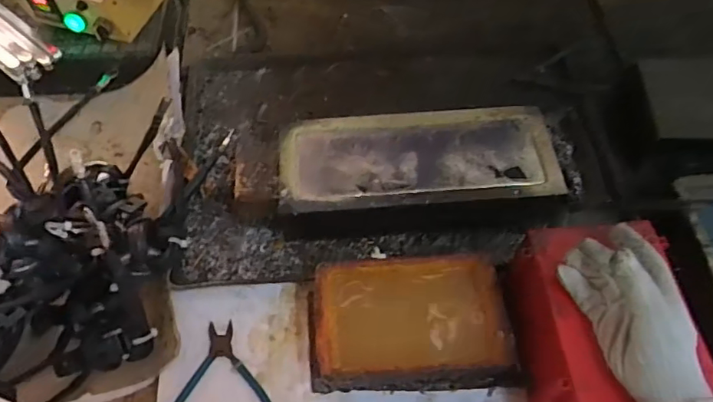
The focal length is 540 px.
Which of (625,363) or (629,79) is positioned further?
(629,79)

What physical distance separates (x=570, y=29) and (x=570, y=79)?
0.137 metres

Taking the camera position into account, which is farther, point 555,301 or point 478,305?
point 478,305

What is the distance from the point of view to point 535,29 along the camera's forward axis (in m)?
0.917

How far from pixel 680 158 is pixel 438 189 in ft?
1.364

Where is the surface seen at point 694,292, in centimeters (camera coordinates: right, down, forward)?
(41.1, 11.2, 65.4)

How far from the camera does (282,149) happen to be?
0.682 meters

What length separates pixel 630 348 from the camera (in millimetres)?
475

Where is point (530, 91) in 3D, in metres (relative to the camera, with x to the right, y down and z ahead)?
(0.265, -0.166, 0.817)

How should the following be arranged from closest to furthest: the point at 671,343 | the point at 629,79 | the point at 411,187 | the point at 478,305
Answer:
the point at 671,343
the point at 478,305
the point at 411,187
the point at 629,79

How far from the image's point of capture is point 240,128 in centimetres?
81.5

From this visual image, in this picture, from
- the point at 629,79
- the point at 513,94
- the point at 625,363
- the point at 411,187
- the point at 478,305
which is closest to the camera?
the point at 625,363

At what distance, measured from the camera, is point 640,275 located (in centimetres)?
48.3

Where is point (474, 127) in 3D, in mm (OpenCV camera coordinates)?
(153, -95, 700)

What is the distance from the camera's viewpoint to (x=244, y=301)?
26.31 inches

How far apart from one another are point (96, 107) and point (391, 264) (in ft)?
1.787

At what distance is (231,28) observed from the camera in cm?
99.2

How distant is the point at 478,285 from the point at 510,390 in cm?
12.3

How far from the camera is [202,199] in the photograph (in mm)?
740

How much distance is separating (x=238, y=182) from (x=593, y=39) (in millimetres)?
615

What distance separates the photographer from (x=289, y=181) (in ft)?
2.135

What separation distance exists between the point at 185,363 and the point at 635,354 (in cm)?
46.6

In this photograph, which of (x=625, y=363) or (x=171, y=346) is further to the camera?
(x=171, y=346)
